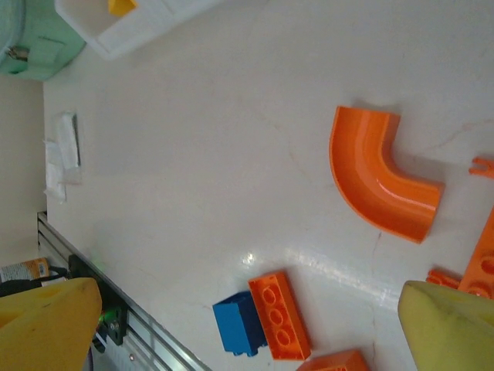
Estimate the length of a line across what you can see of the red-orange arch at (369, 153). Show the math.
Physical size ≈ 8.6 cm
Edge pixels: (339, 107), (424, 238)
Size in pixels = √((424 − 339)² + (238 − 107)²) = 156 px
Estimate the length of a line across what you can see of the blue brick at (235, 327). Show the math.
Physical size ≈ 3.3 cm
Edge pixels: (220, 332), (258, 320)
Size in pixels = √((258 − 220)² + (332 − 320)²) = 40 px
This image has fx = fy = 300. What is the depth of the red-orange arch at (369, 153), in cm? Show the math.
Depth = focal length × physical size ÷ size in pixels = 300 × 8.6 ÷ 156 = 16.5 cm
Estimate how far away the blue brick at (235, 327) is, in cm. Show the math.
Depth = focal length × physical size ÷ size in pixels = 300 × 3.3 ÷ 40 = 24.8 cm
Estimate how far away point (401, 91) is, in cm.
17.2
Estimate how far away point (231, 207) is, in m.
0.271
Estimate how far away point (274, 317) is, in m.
0.236
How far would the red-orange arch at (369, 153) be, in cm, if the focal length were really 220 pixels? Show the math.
Depth = focal length × physical size ÷ size in pixels = 220 × 8.6 ÷ 156 = 12.1 cm
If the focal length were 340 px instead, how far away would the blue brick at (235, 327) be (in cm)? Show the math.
Depth = focal length × physical size ÷ size in pixels = 340 × 3.3 ÷ 40 = 28.1 cm
